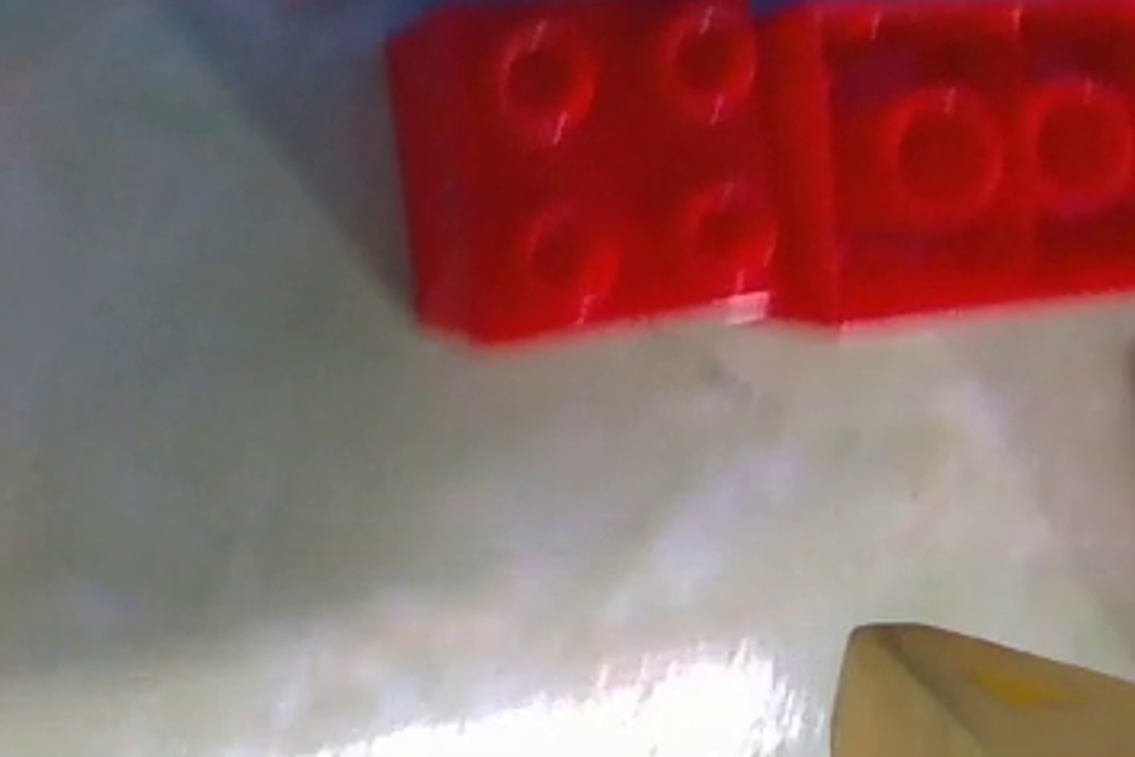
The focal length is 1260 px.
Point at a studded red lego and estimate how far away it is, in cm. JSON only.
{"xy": [578, 133], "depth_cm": 11.3}
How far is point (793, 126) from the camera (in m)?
0.117
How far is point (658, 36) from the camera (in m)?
0.114
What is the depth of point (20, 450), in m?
0.122
